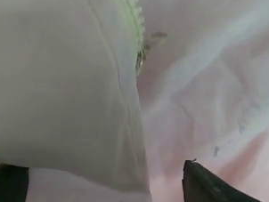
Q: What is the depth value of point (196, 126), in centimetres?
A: 17.0 cm.
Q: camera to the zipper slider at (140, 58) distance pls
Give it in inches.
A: It's about 5.5 in away.
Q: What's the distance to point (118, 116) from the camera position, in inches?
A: Maybe 5.1 in.
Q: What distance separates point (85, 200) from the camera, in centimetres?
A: It's roughly 14.9 cm from the lens.
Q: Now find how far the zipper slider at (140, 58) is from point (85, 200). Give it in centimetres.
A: I get 6.5 cm.
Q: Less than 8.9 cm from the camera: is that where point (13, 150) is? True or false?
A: False.
